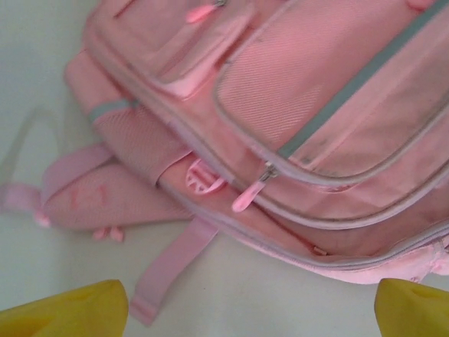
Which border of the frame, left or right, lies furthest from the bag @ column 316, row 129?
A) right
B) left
B)
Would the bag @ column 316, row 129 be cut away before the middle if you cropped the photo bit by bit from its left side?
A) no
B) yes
A)
